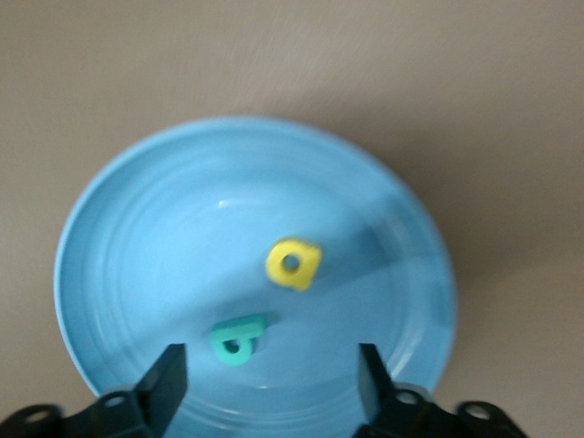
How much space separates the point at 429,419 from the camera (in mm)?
103

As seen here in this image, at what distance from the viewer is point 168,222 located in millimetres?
180

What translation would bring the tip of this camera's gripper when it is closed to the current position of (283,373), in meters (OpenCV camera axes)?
(0.004, 0.024, 0.038)

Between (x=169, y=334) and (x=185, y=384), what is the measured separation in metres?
0.051

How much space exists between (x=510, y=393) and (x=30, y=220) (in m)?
0.294

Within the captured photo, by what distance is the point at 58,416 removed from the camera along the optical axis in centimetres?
10.2

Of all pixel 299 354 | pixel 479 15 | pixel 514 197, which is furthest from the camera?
pixel 299 354

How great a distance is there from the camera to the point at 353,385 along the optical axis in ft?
0.653

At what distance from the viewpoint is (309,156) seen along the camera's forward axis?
0.158m

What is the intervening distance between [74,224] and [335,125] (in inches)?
5.24

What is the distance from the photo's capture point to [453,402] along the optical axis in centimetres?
21.2

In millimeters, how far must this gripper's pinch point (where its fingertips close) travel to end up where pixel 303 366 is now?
43

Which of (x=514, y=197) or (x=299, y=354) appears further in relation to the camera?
(x=299, y=354)

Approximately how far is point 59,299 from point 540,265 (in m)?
0.249

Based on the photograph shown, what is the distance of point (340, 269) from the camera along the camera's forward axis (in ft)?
0.594

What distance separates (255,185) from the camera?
0.562 ft

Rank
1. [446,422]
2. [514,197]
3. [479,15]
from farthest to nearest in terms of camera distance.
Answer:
[514,197], [479,15], [446,422]

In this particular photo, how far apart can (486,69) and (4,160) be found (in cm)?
24.6

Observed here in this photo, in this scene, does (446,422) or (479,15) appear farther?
(479,15)

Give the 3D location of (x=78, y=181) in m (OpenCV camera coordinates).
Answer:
(-0.115, -0.022, 0.186)

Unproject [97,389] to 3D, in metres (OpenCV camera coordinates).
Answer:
(-0.108, 0.091, 0.191)

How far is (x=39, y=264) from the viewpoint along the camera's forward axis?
0.202 meters

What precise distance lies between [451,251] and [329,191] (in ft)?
0.244

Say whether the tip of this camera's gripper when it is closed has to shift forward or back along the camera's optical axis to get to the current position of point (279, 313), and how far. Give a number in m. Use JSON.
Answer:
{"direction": "forward", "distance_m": 0.028}

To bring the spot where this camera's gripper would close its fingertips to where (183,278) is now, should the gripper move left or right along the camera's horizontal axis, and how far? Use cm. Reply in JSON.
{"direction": "left", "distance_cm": 4.9}

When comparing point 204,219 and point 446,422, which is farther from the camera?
point 204,219

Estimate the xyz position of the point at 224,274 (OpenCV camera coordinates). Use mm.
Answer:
(-37, 27, 187)
